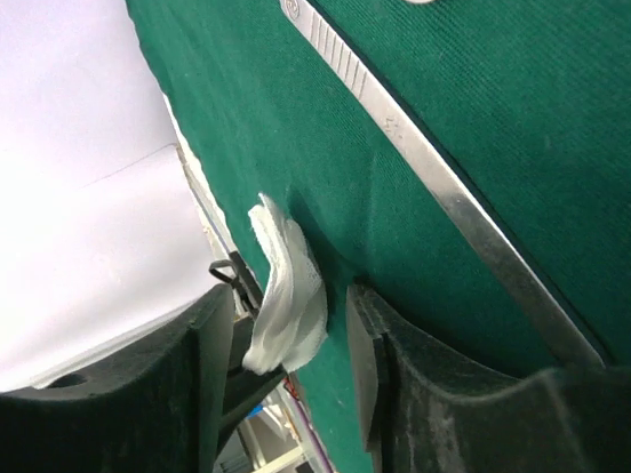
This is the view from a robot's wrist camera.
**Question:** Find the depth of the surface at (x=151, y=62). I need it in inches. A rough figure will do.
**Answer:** 13 in

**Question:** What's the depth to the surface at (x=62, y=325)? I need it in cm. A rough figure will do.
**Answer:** 66 cm

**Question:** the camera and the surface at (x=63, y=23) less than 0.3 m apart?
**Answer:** no

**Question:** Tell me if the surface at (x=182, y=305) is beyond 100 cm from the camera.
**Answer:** no

